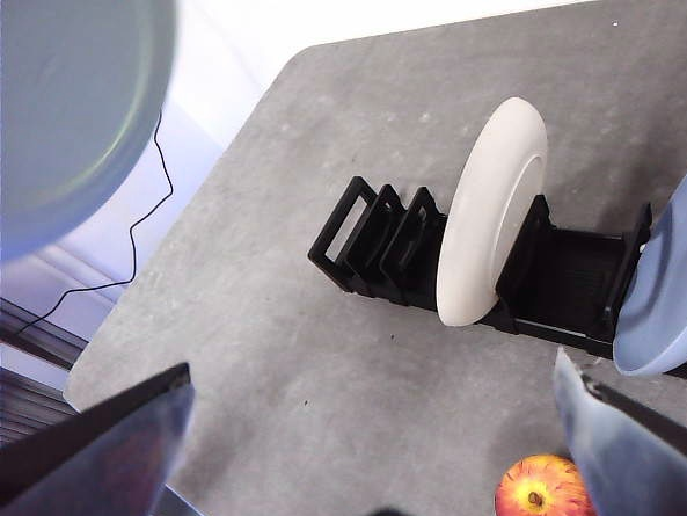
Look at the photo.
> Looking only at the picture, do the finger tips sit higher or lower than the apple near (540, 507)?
higher
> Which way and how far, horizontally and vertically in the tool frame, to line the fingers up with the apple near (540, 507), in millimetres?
right 108 mm, down 200 mm
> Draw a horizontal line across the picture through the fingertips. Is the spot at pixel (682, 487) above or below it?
below
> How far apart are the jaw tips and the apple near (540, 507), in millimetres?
276 mm
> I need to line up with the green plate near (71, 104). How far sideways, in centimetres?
left 12.1 cm
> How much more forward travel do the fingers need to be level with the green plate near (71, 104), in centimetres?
10.2 cm
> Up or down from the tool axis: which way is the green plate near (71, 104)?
up
